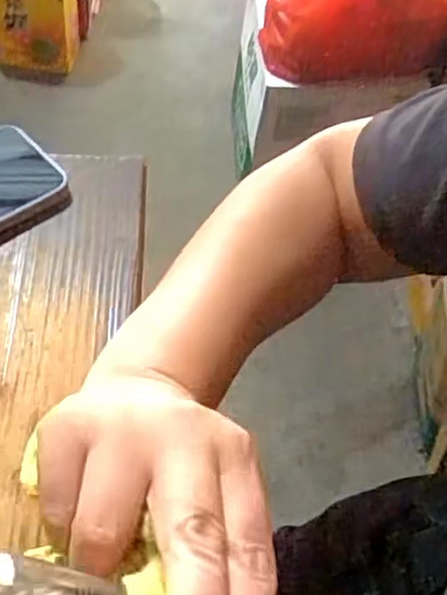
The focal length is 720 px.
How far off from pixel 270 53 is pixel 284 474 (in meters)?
0.674

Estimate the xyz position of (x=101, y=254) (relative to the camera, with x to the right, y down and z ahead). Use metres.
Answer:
(-0.072, -0.025, 0.420)

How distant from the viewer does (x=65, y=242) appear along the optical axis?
423 millimetres

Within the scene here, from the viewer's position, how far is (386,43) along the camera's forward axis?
118.7 cm

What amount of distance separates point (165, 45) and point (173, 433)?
67.84 inches

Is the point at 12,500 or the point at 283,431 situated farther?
the point at 283,431

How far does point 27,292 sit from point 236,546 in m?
0.215

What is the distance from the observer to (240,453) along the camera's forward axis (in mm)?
261

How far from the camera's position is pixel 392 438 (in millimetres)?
1179

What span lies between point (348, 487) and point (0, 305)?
0.822m

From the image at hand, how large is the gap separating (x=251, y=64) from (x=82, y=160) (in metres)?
1.045

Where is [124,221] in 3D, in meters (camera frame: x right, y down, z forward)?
(-0.061, -0.047, 0.438)

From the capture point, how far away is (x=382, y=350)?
1.445 metres

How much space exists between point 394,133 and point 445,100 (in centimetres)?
3.6

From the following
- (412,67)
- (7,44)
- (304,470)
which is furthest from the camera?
(7,44)

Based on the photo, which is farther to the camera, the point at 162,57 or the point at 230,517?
the point at 162,57

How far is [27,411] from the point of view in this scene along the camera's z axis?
35.1 cm

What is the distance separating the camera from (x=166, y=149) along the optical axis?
5.059 ft

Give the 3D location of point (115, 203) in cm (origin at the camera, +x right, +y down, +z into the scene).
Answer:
(-6.7, -5.9, 44.6)

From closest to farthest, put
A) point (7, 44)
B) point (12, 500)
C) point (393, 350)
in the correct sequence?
point (12, 500), point (393, 350), point (7, 44)

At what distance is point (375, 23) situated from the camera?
3.785 ft

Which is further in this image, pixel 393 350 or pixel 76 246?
pixel 393 350

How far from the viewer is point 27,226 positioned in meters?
0.423
